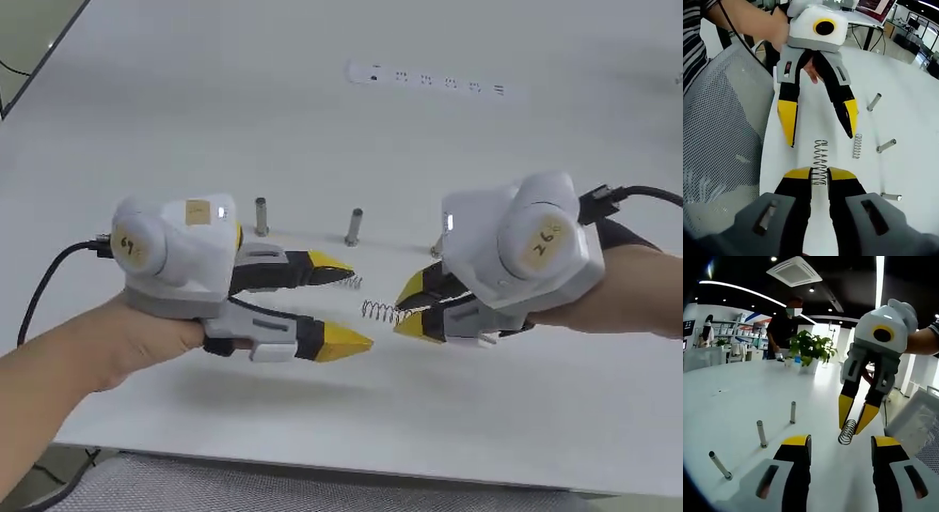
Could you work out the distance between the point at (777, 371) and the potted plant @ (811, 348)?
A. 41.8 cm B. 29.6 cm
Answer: B
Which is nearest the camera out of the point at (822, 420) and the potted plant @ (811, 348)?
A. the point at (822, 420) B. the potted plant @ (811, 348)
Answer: A
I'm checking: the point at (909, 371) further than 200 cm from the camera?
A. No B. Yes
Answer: B
